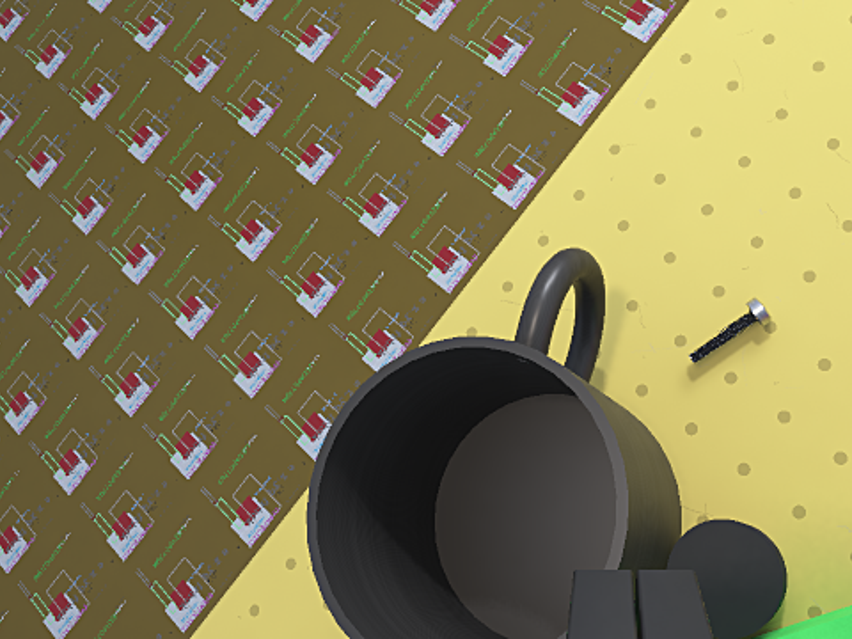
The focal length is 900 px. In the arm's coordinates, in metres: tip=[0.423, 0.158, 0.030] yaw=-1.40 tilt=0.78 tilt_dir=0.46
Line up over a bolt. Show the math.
Bolt: pixel (733, 329)
Going straight down, the gripper lands at: (717, 575)
Gap right in the image ≈ 0.006 m
Gap up in the image ≈ 0.078 m
Image right, in the arm's axes = (cos(yaw), sin(yaw)) = (cos(-1.40), sin(-1.40)) = (0.170, -0.985)
Image up, in the arm's axes = (-sin(yaw), cos(yaw)) = (0.985, 0.170)
Move = gap right · image right + gap up · image up = 0.006 · (0.170, -0.985) + 0.078 · (0.985, 0.170) = (0.078, 0.007) m
Goal = tip + move = (0.423, 0.158) + (0.078, 0.007) = (0.501, 0.165) m
Length of the move = √(0.078² + 0.007²) = 0.078 m
Lined up before the move (within 0.02 m)? 0.078 ≥ 0.02, so no
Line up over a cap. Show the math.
Cap: pixel (733, 574)
Going straight down, the gripper lands at: (717, 575)
Gap right in the image ≈ 0.005 m
Gap up in the image ≈ 0.000 m
Image right, in the arm's axes = (cos(yaw), sin(yaw)) = (cos(-1.40), sin(-1.40)) = (0.170, -0.985)
Image up, in the arm's axes = (-sin(yaw), cos(yaw)) = (0.985, 0.170)
Move = gap right · image right + gap up · image up = 0.005 · (0.170, -0.985) + 0.000 · (0.985, 0.170) = (0.001, -0.005) m
Goal = tip + move = (0.423, 0.158) + (0.001, -0.005) = (0.424, 0.153) m
Length of the move = √(0.001² + (-0.005)²) = 0.005 m
Lined up before the move (within 0.02 m)? 0.005 < 0.02, so yes
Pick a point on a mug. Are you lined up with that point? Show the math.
Mug: pixel (487, 481)
Going straight down, the gripper lands at: (717, 575)
Gap right in the image ≈ -0.080 m
Gap up in the image ≈ 0.030 m
Image right, in the arm's axes = (cos(yaw), sin(yaw)) = (cos(-1.40), sin(-1.40)) = (0.170, -0.985)
Image up, in the arm's axes = (-sin(yaw), cos(yaw)) = (0.985, 0.170)
Move = gap right · image right + gap up · image up = -0.080 · (0.170, -0.985) + 0.030 · (0.985, 0.170) = (0.016, 0.084) m
Goal = tip + move = (0.423, 0.158) + (0.016, 0.084) = (0.439, 0.242) m
Length of the move = √(0.016² + 0.084²) = 0.086 m
Lined up (within 0.02 m)? 0.086 ≥ 0.02, so no
